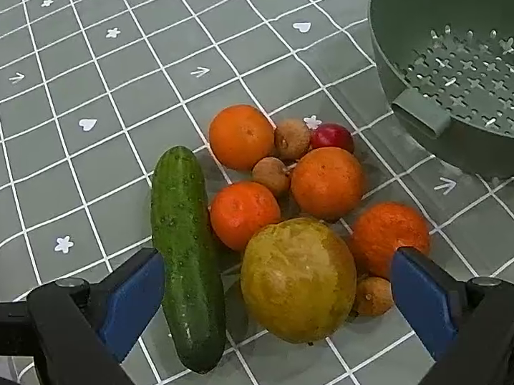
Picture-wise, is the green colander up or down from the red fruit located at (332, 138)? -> up
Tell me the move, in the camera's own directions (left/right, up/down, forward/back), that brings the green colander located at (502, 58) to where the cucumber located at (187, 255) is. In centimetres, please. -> left: 24.1 centimeters, then down: 13.2 centimeters, then back: 12.2 centimeters
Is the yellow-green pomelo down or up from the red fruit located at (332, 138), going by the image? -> down
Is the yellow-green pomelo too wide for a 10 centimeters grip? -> no
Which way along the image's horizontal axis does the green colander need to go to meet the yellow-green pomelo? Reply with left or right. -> left
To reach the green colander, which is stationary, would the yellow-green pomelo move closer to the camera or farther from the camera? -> farther
